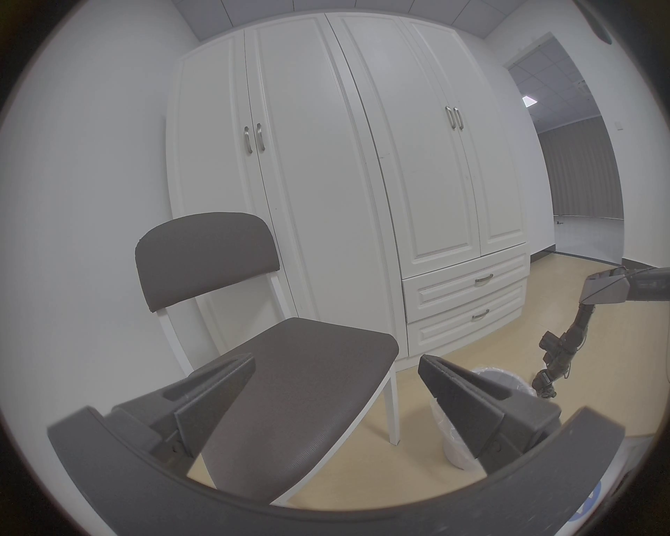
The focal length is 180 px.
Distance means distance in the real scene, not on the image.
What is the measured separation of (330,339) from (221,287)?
1.033 feet

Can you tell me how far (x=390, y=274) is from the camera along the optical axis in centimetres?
64.0

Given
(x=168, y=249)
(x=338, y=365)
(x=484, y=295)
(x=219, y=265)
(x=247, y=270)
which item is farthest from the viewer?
(x=484, y=295)

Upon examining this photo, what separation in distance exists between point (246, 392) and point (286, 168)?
62.1 centimetres

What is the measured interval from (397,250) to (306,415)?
563mm

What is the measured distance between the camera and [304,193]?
567mm

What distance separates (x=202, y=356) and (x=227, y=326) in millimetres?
383

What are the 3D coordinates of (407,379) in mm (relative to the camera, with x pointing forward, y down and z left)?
(693, 488, -320)

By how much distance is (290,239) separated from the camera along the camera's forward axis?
0.593 m

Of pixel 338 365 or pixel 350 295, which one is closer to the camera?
pixel 338 365

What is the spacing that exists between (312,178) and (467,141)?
0.676m

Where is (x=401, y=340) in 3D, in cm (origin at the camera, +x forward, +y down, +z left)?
(70.1, 29.7, -27.6)

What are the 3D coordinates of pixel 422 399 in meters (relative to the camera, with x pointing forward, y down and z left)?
(0.566, 0.508, -0.340)

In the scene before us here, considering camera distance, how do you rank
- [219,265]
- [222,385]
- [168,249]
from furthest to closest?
[219,265]
[168,249]
[222,385]

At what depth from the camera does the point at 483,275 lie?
658mm

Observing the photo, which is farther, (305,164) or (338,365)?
(305,164)

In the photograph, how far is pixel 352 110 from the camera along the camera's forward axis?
515mm

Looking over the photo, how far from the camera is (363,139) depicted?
21.29 inches

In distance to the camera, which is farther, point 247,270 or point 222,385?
point 247,270

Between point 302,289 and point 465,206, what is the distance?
717mm

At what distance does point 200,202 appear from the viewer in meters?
0.542

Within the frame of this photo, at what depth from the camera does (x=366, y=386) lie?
0.247m

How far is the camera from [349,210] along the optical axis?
588 millimetres
